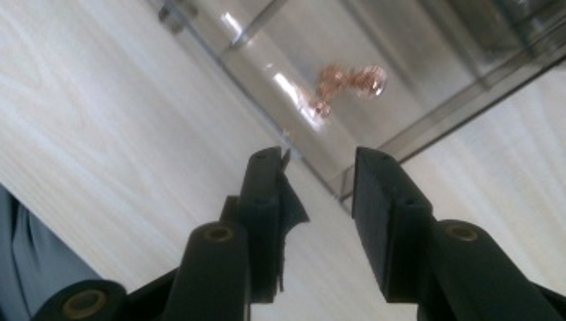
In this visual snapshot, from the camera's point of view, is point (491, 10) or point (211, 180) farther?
point (211, 180)

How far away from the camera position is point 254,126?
0.600ft

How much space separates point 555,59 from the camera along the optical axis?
0.108 metres

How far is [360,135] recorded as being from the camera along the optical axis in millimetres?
180

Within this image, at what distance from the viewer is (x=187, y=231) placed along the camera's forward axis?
20.4cm

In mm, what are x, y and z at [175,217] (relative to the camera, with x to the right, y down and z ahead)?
(-60, 32, 202)

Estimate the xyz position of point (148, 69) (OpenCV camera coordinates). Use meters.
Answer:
(-0.068, -0.046, 0.178)

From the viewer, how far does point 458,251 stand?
0.064 m

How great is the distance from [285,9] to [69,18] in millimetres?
107

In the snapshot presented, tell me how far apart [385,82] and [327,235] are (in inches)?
3.41

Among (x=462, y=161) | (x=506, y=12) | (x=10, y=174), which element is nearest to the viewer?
(x=506, y=12)

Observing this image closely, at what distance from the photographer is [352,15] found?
0.164 metres

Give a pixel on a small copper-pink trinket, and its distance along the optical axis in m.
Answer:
(345, 82), 0.173 m

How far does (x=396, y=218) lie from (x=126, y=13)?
0.534 ft

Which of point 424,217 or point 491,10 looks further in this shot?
point 491,10

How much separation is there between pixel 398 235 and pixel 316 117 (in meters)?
0.112

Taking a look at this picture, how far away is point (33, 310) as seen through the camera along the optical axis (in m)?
0.283

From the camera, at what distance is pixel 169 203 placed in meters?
0.199

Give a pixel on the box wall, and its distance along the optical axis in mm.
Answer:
(429, 5), 160 mm
